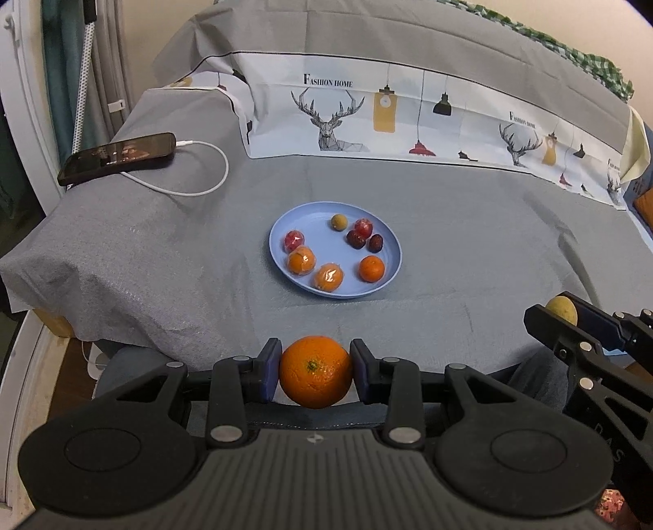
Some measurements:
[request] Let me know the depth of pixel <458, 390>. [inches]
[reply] 3.1
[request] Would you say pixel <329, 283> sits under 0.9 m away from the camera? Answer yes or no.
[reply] yes
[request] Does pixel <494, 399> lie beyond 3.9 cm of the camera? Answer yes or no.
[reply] yes
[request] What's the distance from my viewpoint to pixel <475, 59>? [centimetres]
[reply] 61.4
